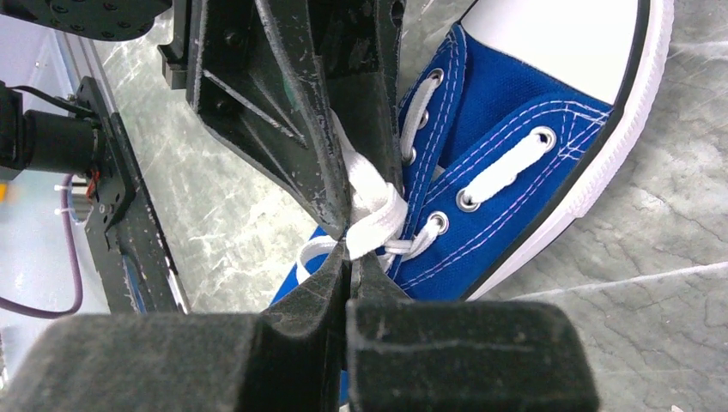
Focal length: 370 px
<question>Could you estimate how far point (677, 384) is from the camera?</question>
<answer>5.4 inches.</answer>
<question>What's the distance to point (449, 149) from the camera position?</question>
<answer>6.0 inches.</answer>
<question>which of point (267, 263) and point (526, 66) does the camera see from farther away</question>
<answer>Point (267, 263).</answer>
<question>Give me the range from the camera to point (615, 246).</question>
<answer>5.9 inches.</answer>
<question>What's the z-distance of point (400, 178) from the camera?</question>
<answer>5.8 inches.</answer>
